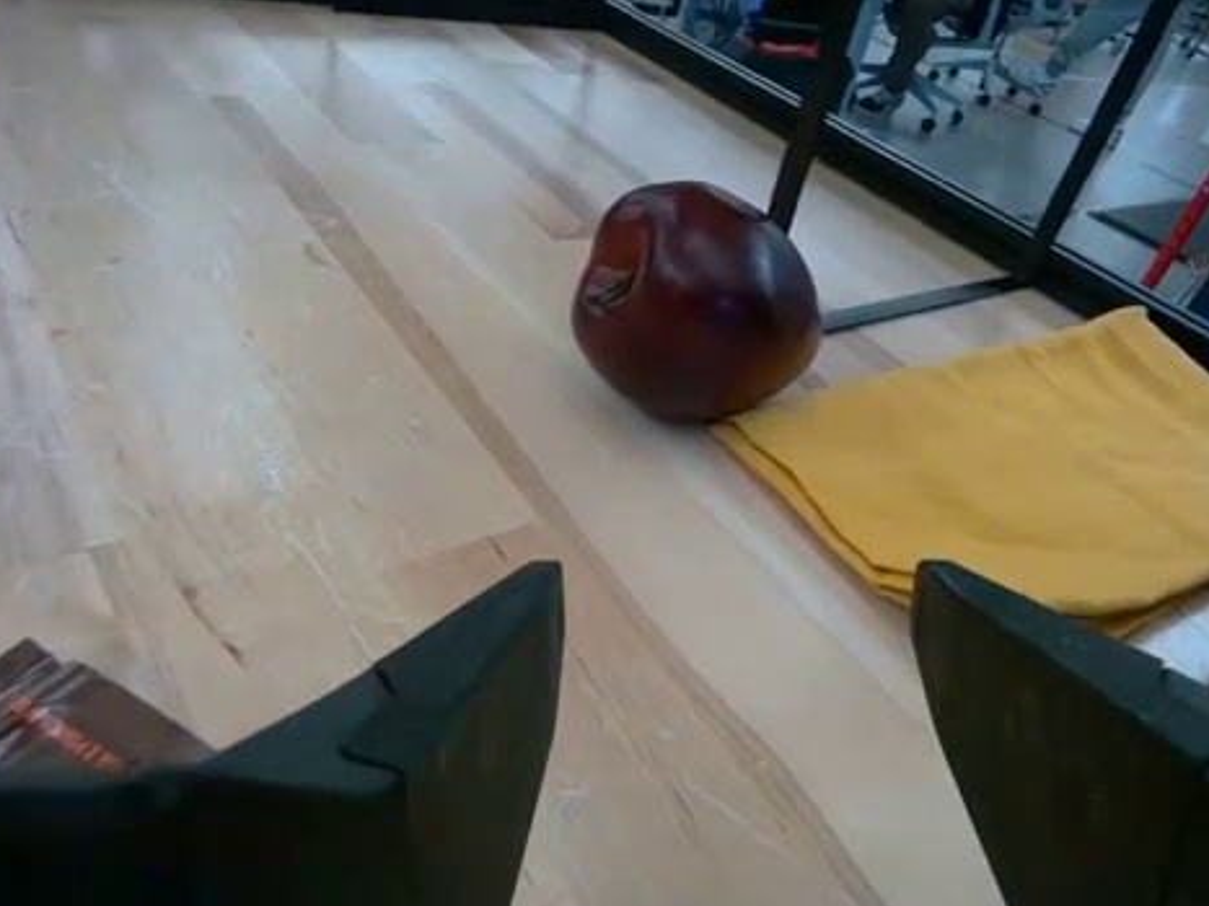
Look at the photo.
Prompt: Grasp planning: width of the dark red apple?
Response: Roughly 7.2 cm

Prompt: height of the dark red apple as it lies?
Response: Roughly 6.3 cm

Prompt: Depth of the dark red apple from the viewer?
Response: Roughly 23.1 cm

